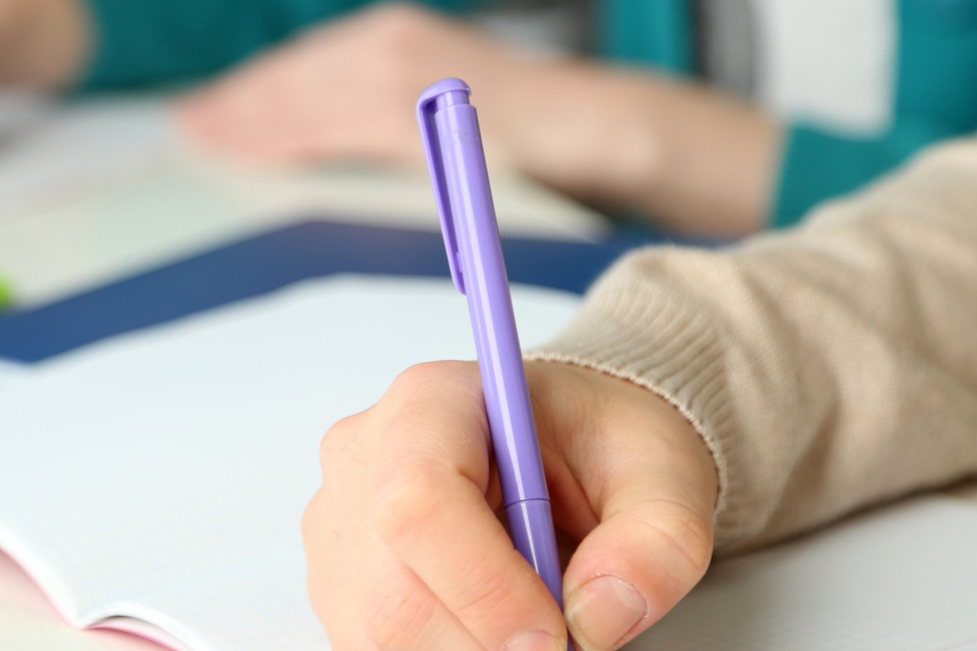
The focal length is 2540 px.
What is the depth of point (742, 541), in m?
0.526
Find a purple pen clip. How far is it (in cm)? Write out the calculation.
Pixel: (437, 166)
Opposite edges: (435, 82), (455, 286)
Size in pixels = sqrt((455 - 435)**2 + (286 - 82)**2) = 205 px
Actual size ~ 3.7 cm
Distance from the camera = focal length * actual size / size in pixels = 2540 * 3.7 / 205 = 45.8 cm
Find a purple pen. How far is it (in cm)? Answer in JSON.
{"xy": [498, 349], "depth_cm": 46.4}
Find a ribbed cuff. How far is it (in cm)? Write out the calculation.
Pixel: (663, 362)
Opposite edges: (607, 276), (752, 526)
Size in pixels = sqrt((752 - 607)**2 + (526 - 276)**2) = 289 px
Actual size ~ 5.9 cm
Distance from the camera = focal length * actual size / size in pixels = 2540 * 5.9 / 289 = 51.9 cm
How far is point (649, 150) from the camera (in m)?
0.796
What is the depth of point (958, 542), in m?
0.535
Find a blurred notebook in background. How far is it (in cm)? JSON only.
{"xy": [235, 285], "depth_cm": 69.5}
